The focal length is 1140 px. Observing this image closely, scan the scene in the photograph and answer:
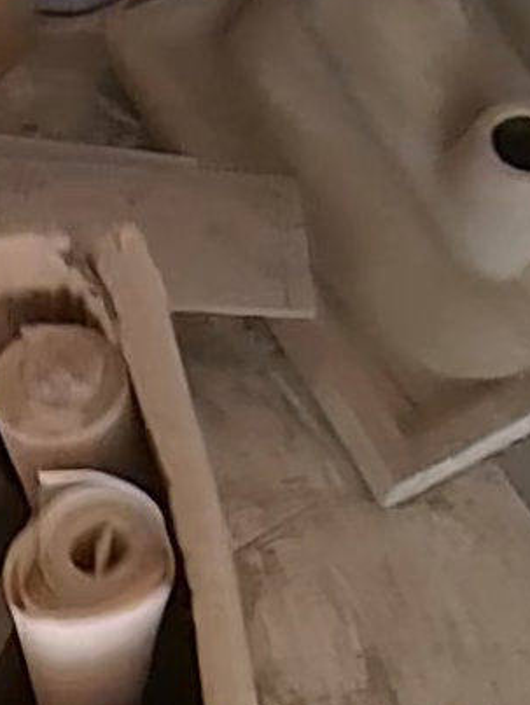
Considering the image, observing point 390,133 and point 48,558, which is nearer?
point 48,558

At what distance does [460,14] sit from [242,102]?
0.215 m

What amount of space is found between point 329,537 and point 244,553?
7.9cm

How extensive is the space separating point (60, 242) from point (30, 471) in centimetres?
10.5

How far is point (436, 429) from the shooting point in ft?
3.373

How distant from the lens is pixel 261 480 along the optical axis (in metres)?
1.053

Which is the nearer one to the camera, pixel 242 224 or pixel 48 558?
pixel 48 558

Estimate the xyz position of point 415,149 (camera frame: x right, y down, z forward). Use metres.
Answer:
(0.130, -0.175, 0.988)

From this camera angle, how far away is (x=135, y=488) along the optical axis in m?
0.511

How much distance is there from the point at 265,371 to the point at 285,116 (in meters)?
0.236

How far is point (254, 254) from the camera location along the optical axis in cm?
97.6

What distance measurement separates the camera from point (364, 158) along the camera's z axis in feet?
3.328

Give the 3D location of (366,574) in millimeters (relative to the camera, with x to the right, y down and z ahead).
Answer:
(90, 198, 1011)

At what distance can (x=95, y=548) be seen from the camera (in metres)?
0.502

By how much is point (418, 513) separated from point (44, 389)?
583mm

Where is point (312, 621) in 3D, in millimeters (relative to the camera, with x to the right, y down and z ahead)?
(41, 237, 997)

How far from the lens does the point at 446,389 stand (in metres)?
1.036

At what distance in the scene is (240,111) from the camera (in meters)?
1.074

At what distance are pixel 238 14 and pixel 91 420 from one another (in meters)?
0.677

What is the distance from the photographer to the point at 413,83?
0.985 meters
